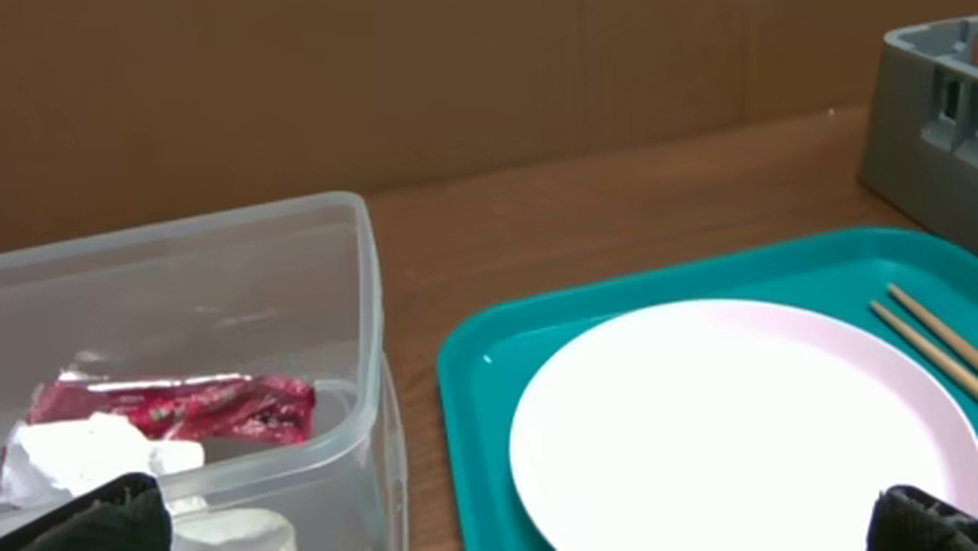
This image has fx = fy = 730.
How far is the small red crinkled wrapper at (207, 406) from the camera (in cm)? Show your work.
Actual span ≈ 11.8 cm
Edge pixels: (35, 398), (312, 412)
Span in pixels = √((312 − 35)² + (412 − 398)²) = 277 px
Distance = focal length × actual span ÷ span in pixels = 730 × 11.8 ÷ 277 = 31.1 cm
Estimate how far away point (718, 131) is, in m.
0.635
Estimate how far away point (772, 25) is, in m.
0.608
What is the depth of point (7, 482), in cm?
28.7
